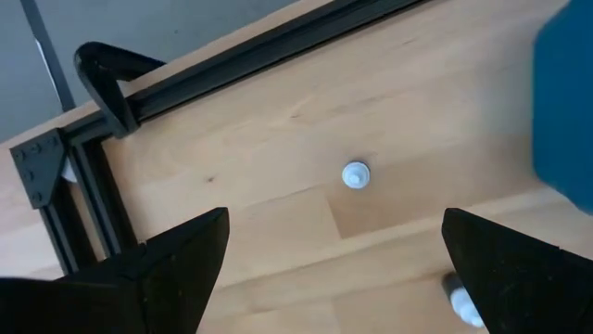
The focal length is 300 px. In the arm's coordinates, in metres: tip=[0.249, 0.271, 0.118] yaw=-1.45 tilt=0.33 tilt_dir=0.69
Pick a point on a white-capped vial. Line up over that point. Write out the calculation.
White-capped vial: at (355, 174)
Going straight down, the gripper lands at: (342, 182)
Error right in the picture ~ 0.010 m
Error up in the picture ~ 0.009 m
Picture right, in the arm's axes = (cos(yaw), sin(yaw)) = (cos(-1.45), sin(-1.45)) = (0.121, -0.993)
Picture up, in the arm's axes = (-sin(yaw), cos(yaw)) = (0.993, 0.121)
Move = error right * picture right + error up * picture up = 0.010 * (0.121, -0.993) + 0.009 * (0.993, 0.121) = (0.010, -0.009) m
Target = tip + move = (0.249, 0.271) + (0.010, -0.009) = (0.259, 0.262) m
Distance to move = sqrt(0.010**2 + (-0.009)**2) = 0.013 m
Lined up to begin with (within 0.02 m)? 0.013 < 0.02, so yes
